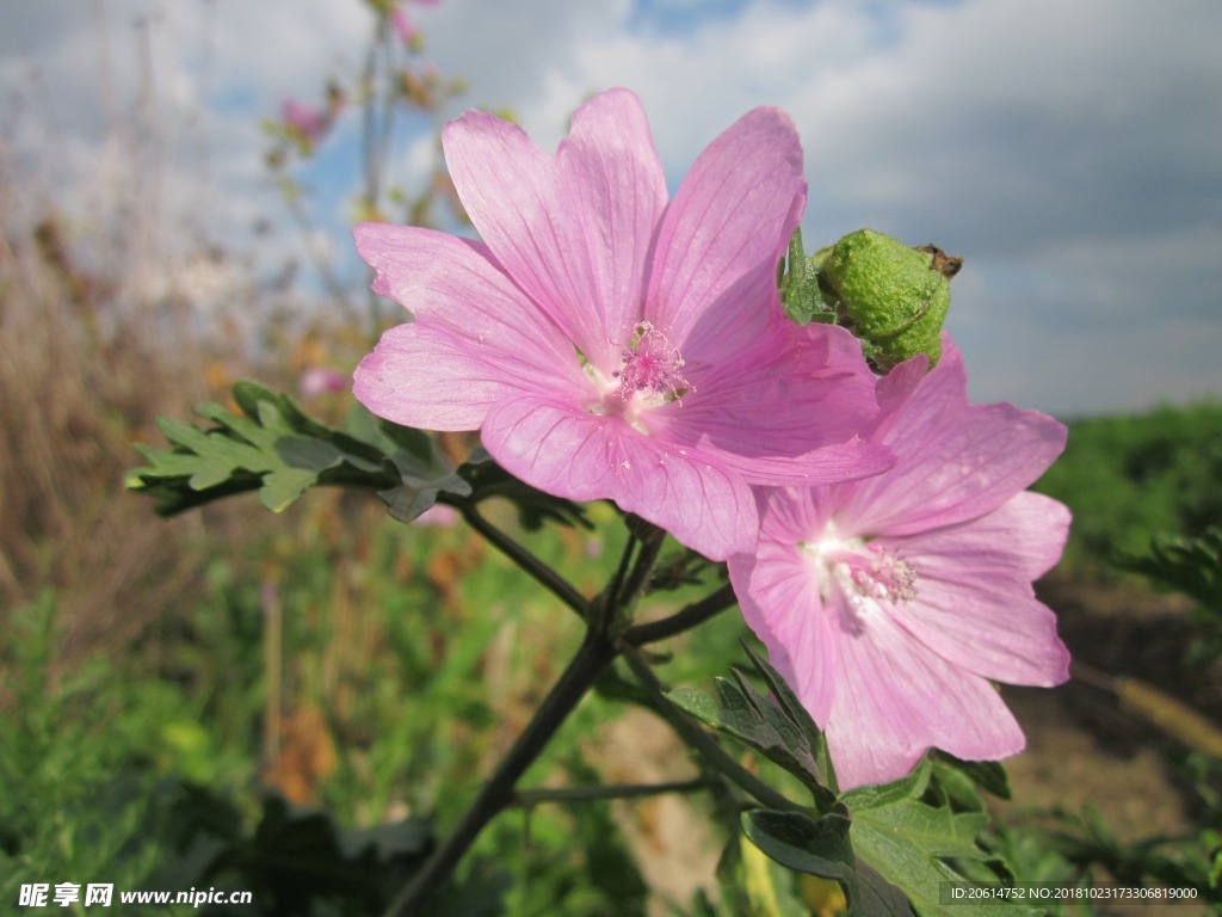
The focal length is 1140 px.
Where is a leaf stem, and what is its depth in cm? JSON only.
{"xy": [704, 739], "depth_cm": 10.9}
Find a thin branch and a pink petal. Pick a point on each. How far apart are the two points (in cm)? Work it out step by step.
Thin branch: at (605, 793), depth ~ 12.6 cm
Pink petal: at (567, 214), depth ~ 12.0 cm
Difference across the image ~ 6.3 cm
Depth difference = 12.6 - 12.0 = 0.6 cm
Straight-line distance = sqrt(difference across the image**2 + depth difference**2) = sqrt(6.3**2 + 0.6**2) = 6.3 cm
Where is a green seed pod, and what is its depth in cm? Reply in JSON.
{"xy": [887, 294], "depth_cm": 10.6}
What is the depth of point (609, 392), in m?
0.126
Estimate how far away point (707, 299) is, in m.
0.122
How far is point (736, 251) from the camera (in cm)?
11.9
